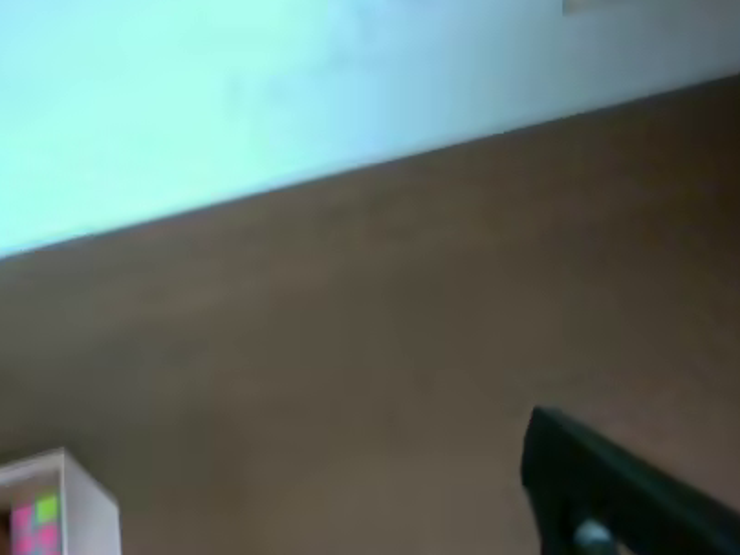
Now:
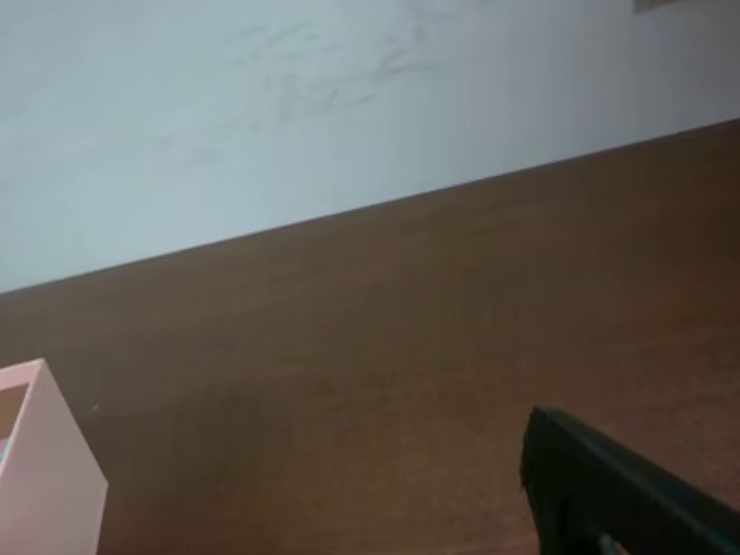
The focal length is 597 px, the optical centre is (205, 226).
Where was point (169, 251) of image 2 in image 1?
[123, 228]
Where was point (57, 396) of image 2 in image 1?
[79, 472]
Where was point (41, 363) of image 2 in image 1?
[63, 452]
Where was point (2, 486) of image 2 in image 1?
out of view
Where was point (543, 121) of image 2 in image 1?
[470, 110]
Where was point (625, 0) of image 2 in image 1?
[557, 7]
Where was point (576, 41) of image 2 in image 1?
[509, 42]
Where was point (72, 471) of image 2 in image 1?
[98, 524]
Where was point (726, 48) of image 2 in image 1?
[632, 48]
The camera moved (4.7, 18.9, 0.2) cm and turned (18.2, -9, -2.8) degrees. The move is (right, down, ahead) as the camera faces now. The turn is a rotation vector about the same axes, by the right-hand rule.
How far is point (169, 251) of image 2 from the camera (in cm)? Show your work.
Match in image 1: (123, 228)
Lens distortion: small
Without the rotation = (123, 228) rotated by (-18.2, 9, 2.8) degrees = (211, 422)
Disparity in y = 422 − 251 = 171 px
Pixels from centre = 422 − 226 = 196 px
Depth = (focal length × move down − pixels from centre × move ahead) ÷ disparity = (597 × 18.9 − 196 × 0.2) ÷ 171 = (11283.3 − 39.2) ÷ 171 = 11244.1 ÷ 171 = 65.8 cm
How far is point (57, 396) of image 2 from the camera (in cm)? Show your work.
Match in image 1: (79, 472)
Lens distortion: small
Without the rotation = (79, 472) rotated by (-18.2, 9, 2.8) degrees = (140, 721)
Disparity in y = 721 − 396 = 325 px
Pixels from centre = 721 − 226 = 495 px
Depth = (focal length × move down − pixels from centre × move ahead) ÷ disparity = (597 × 18.9 − 495 × 0.2) ÷ 325 = (11283.3 − 99) ÷ 325 = 11184.3 ÷ 325 = 34.4 cm
